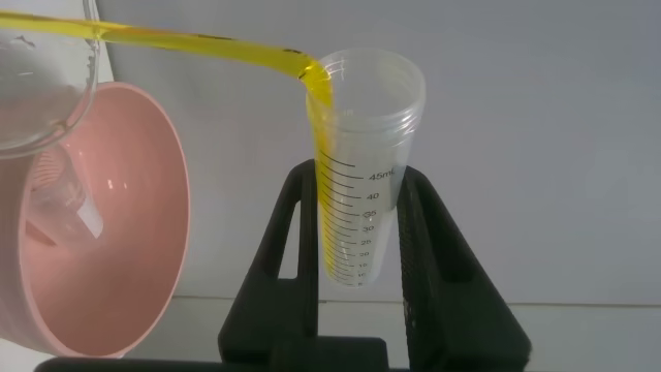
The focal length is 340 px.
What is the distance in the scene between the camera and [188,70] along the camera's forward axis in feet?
0.911

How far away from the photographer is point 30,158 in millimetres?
125

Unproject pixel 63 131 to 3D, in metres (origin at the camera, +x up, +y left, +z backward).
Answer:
(0.018, 0.081, -0.102)

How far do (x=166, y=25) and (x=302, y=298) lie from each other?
271 millimetres

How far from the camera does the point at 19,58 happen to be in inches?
4.17

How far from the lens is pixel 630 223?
0.345m

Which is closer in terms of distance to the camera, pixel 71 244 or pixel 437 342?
pixel 437 342

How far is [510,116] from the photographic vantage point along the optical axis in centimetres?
29.6

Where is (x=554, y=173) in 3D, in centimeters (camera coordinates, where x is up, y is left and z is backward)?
(1.6, -21.7, -31.9)

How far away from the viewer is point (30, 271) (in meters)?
0.189

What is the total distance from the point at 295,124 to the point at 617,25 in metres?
0.270

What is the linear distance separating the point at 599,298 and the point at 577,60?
285 mm

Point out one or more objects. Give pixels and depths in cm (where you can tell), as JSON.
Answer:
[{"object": "marked tube", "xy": [376, 123]}, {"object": "pink bowl", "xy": [134, 238], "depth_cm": 24.0}, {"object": "clear tube", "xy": [62, 202]}]

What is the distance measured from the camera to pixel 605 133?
0.989ft

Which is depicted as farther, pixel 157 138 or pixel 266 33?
pixel 266 33

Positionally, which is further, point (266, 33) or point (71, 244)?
point (266, 33)

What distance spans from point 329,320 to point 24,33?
0.372 m

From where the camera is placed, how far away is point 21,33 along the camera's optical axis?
10.7cm
